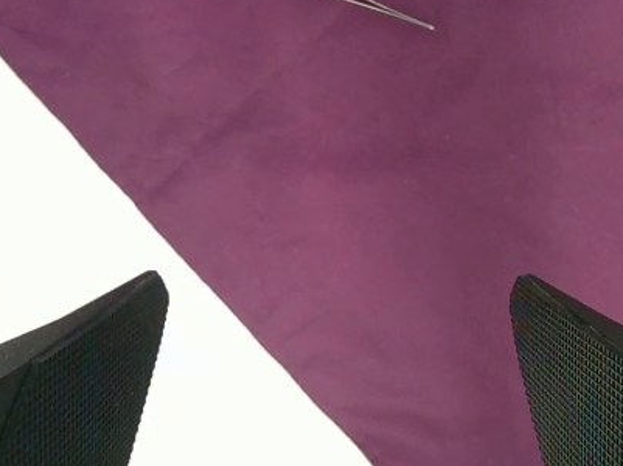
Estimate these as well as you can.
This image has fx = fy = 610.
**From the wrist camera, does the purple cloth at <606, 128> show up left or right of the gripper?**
right

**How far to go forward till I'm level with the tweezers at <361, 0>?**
18.5 cm

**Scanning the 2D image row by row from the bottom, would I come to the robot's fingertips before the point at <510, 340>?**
nope

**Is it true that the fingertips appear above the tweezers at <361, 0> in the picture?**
nope

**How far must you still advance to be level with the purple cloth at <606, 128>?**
15.0 cm

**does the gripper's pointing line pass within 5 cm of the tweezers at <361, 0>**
yep

